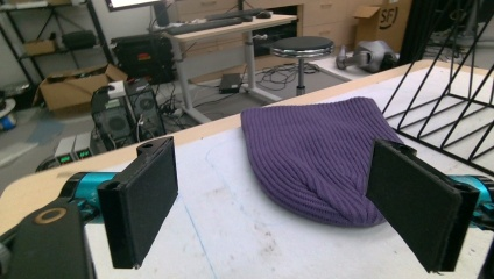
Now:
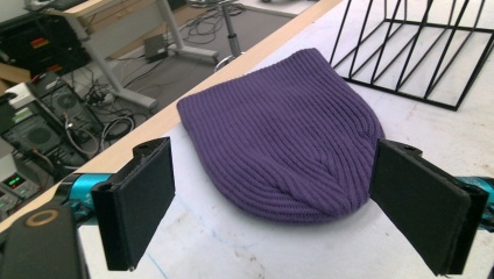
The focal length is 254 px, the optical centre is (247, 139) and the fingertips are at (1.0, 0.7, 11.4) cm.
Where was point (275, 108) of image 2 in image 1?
[322, 132]
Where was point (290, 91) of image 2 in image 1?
[340, 124]
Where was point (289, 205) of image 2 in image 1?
[312, 200]
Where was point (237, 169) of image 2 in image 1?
[276, 163]
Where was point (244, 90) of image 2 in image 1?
[300, 114]
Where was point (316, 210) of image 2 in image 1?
[334, 210]
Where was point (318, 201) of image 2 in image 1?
[338, 204]
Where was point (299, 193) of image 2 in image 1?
[324, 193]
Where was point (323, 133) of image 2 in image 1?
[359, 159]
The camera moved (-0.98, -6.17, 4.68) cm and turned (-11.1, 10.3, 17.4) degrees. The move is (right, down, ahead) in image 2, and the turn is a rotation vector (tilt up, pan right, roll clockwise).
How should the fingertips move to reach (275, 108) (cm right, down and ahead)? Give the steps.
In image 1: (322, 132)
Lens distortion: small
Without the rotation = (322, 132) rotated by (11.1, -10.3, -17.4) degrees = (264, 68)
Shift in y = 68 - 108 = -40 px
Pixels from centre = 68 - 139 = -71 px
Depth = (focal length × move down - pixels from centre × move ahead) / shift = (254 × (-6.17) - (-71) × 4.68) / (-40) = (-1567.18 - (-332.28)) / (-40) = -1234.9 / (-40) = 30.9 cm
Right of the camera = (x - centre x) × depth / focal length = (275 - 247) × 30.9 / 254 = 3.4 cm
Down from the camera = (y - centre y) × depth / focal length = (108 - 139) × 30.9 / 254 = -3.8 cm
From the fingertips = (right, down, depth) - fingertips = (3.4, -3.8, 30.9) - (1.0, 0.7, 11.4) = (2.4, -4.5, 19.5) cm
Is that point where the fingertips would close? no
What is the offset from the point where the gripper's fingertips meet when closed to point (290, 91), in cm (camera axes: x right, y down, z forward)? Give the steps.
In image 1: (340, 124)
Lens distortion: small
Without the rotation = (340, 124) rotated by (11.1, -10.3, -17.4) degrees = (278, 55)
Shift in y = 55 - 91 = -36 px
Pixels from centre = 55 - 139 = -84 px
Depth = (focal length × move down - pixels from centre × move ahead) / shift = (254 × (-6.17) - (-84) × 4.68) / (-36) = (-1567.18 - (-393.12)) / (-36) = -1174.06 / (-36) = 32.6 cm
Right of the camera = (x - centre x) × depth / focal length = (290 - 247) × 32.6 / 254 = 5.5 cm
Down from the camera = (y - centre y) × depth / focal length = (91 - 139) × 32.6 / 254 = -6.2 cm
From the fingertips = (right, down, depth) - fingertips = (5.5, -6.2, 32.6) - (1.0, 0.7, 11.4) = (4.5, -6.9, 21.2) cm
Is that point where the fingertips would close? no
